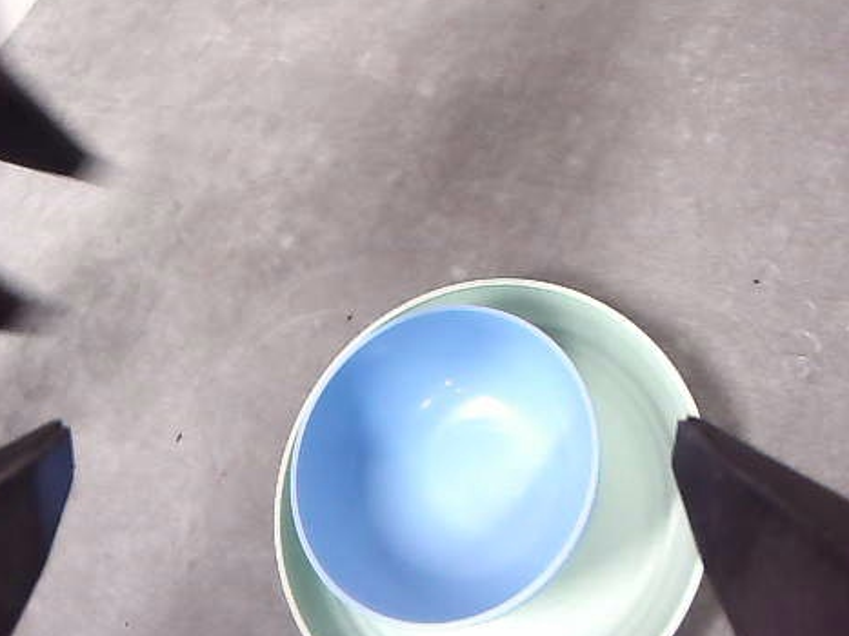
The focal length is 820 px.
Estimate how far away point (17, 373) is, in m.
0.567
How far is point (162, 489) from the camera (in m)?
0.461
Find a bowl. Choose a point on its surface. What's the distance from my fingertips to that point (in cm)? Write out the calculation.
Where the fingertips would meet: at (379, 444), depth ≈ 12.3 cm
Bowl: at (444, 455), depth ≈ 39.7 cm
Ahead = object depth − fingertip depth = 39.7 − 12.3 = 27.4 cm
Right of the fingertips ≈ 3.4 cm
Down from the fingertips ≈ 7.1 cm
Distance = √(ahead² + right² + down²) = √(27.4² + 3.4² + 7.1²) = 28.5 cm
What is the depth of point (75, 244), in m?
0.616
